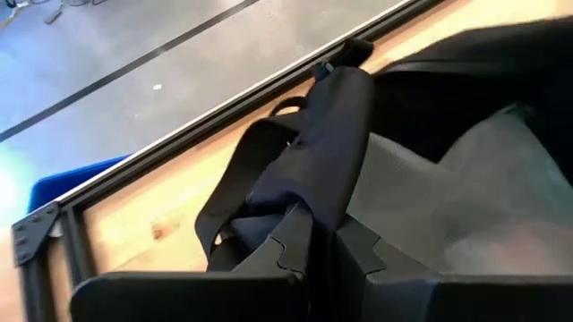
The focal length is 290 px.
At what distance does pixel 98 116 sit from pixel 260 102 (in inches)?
69.70

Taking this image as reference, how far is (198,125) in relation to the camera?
41.1 cm

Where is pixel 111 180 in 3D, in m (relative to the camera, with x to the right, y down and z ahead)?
(-0.244, 0.023, 0.397)

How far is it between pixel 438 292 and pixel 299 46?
74.58 inches

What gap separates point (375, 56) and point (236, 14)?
1.863 metres

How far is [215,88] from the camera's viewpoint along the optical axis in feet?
5.677

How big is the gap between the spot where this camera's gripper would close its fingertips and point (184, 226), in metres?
0.294

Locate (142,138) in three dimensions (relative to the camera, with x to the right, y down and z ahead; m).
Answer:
(-0.830, -0.144, 1.645)

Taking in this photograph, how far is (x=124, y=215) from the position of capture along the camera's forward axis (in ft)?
1.253

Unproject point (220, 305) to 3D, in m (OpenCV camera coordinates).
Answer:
(-0.008, 0.017, 0.035)

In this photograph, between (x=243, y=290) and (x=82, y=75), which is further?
(x=82, y=75)

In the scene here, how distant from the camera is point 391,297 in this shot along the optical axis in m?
0.049

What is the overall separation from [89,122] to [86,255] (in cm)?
174.8

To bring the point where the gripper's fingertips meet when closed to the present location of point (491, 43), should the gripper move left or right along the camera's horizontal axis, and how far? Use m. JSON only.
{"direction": "right", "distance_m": 0.120}

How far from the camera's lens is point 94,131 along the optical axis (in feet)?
5.652

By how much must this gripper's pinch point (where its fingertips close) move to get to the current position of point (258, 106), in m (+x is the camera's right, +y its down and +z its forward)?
(-0.054, -0.101, 0.311)

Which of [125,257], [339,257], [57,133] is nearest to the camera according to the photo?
[339,257]

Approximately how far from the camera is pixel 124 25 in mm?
2161

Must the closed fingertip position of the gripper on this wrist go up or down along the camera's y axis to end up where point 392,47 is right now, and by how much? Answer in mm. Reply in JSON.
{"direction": "up", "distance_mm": 194}

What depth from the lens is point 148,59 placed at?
1940 millimetres

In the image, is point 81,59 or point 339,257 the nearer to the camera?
point 339,257

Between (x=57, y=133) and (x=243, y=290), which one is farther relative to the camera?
(x=57, y=133)

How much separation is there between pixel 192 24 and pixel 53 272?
205.3cm

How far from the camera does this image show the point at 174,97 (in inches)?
68.96

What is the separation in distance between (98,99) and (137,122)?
390mm

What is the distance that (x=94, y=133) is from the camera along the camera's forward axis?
171.2 centimetres

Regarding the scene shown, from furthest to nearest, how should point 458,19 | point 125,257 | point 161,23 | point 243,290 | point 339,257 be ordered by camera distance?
point 161,23 → point 458,19 → point 125,257 → point 339,257 → point 243,290
